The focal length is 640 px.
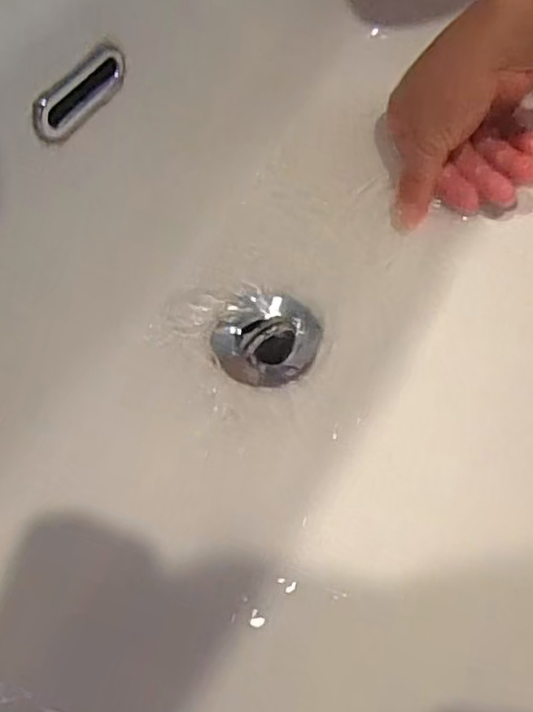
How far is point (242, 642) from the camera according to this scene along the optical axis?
267 mm

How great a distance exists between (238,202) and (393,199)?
92mm

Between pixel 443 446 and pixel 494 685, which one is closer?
pixel 494 685

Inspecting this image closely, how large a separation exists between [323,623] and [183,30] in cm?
31.9

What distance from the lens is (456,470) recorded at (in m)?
0.281

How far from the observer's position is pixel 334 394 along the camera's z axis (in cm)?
32.8

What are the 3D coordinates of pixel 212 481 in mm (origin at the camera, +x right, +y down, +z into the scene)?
(-26, 60, 307)

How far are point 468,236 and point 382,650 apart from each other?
8.92 inches

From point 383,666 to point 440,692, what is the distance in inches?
0.94

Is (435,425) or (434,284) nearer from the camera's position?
(435,425)

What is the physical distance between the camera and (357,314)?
352 millimetres

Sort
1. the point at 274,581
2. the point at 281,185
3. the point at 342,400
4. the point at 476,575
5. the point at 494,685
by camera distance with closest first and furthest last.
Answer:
the point at 494,685, the point at 476,575, the point at 274,581, the point at 342,400, the point at 281,185

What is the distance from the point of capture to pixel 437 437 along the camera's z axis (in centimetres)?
29.8

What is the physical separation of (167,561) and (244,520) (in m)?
0.039

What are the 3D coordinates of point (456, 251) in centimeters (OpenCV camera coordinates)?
(10.8, -5.9, 36.0)

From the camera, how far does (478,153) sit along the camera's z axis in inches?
14.73

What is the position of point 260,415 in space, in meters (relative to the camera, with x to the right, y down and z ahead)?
(-0.003, 0.030, 0.325)

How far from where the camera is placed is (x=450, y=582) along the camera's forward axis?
25.1 cm

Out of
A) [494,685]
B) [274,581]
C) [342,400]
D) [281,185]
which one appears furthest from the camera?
[281,185]

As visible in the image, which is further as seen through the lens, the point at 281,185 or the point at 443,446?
the point at 281,185

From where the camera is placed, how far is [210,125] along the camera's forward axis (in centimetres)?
37.3

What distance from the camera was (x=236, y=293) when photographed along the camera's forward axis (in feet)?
1.184

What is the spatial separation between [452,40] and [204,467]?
25.6cm
